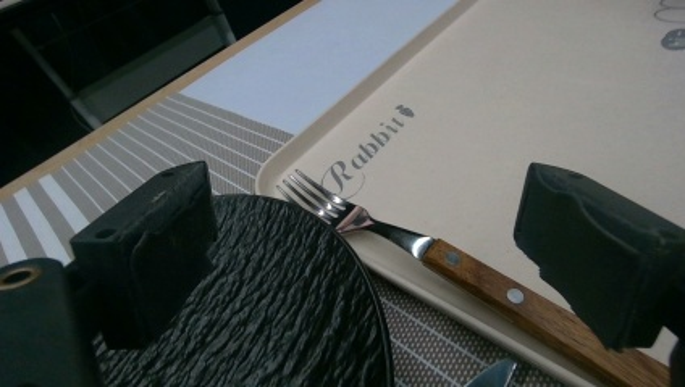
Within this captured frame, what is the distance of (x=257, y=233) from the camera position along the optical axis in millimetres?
190

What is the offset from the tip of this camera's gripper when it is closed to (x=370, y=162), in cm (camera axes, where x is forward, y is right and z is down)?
(12.5, 1.4, -1.6)

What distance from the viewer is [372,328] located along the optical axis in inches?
5.34

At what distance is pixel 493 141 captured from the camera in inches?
8.60

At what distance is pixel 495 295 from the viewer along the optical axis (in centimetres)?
13.4

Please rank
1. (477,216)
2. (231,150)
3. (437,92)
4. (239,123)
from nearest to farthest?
(477,216) < (437,92) < (231,150) < (239,123)

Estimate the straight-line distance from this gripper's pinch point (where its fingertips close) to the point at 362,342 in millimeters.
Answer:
67

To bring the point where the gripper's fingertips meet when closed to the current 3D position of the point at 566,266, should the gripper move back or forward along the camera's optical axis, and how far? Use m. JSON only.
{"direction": "back", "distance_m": 0.029}

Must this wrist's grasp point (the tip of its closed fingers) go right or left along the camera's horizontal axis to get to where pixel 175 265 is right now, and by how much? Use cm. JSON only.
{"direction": "left", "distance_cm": 4.2}

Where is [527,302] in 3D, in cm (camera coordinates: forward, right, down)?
(13.1, 6.9, 4.1)

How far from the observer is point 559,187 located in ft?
0.264

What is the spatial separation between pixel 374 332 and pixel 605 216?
9.1cm

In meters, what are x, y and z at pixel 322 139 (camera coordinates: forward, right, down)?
(0.265, -0.015, -0.041)

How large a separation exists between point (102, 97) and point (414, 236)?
171.6 cm

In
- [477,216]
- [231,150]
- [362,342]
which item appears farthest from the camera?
[231,150]

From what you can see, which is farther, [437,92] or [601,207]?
[437,92]

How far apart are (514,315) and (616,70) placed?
20.7 cm

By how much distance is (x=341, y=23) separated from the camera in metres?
0.437

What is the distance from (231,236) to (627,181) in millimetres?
208

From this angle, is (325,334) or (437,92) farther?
(437,92)

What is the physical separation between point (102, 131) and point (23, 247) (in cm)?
20.2

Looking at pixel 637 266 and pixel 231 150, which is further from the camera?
pixel 231 150

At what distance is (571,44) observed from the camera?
0.272 m

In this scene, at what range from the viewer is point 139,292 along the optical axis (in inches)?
2.59

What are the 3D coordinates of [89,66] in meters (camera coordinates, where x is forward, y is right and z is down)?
(1.419, -1.033, -0.519)

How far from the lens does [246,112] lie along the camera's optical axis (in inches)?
13.11

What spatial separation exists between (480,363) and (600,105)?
180 mm
